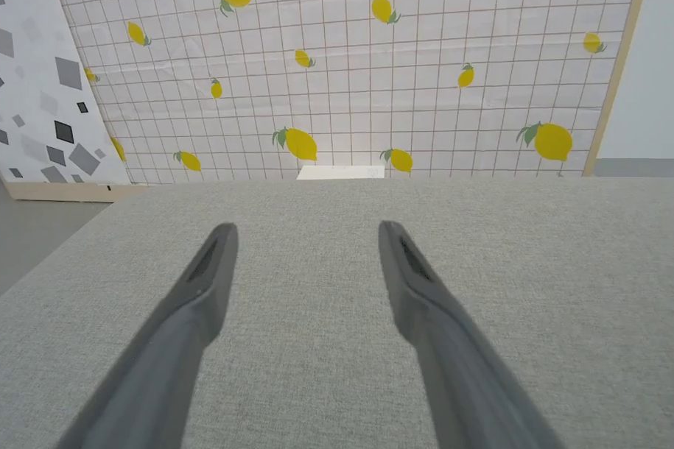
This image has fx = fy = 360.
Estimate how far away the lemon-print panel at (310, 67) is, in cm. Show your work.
Physical size ≈ 126.4 cm
Endpoints: (93, 72), (615, 62)
Apparent size = √((615 − 93)² + (72 − 62)²) = 522 px
Distance = focal length × physical size ÷ apparent size = 360 × 126.4 ÷ 522 = 87.2 cm
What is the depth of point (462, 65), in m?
0.794
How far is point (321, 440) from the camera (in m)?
0.177
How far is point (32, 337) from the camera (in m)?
0.266
